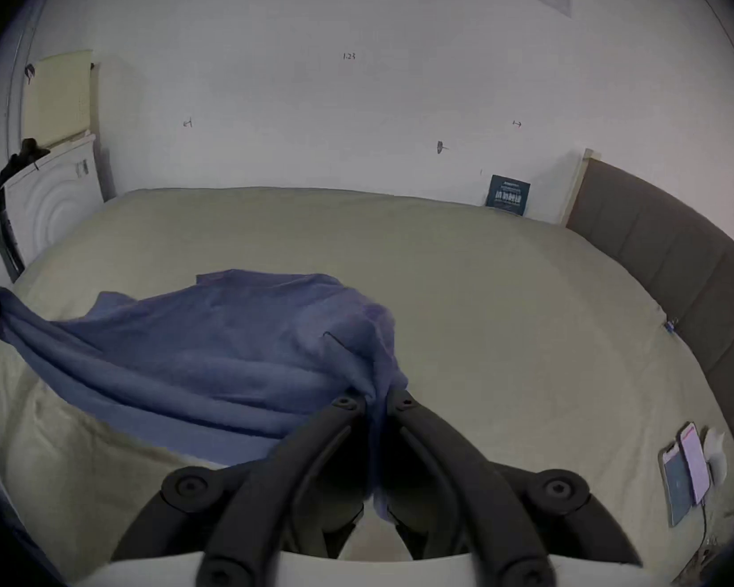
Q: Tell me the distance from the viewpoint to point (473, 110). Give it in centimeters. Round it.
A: Around 64 centimeters
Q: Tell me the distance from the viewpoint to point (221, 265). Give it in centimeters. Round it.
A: Around 40 centimeters
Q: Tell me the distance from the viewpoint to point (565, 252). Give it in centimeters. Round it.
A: Around 56 centimeters
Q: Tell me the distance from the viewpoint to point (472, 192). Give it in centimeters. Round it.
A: Around 83 centimeters
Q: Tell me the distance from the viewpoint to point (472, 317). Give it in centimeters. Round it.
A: Around 35 centimeters
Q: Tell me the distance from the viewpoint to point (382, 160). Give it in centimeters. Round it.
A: Around 78 centimeters
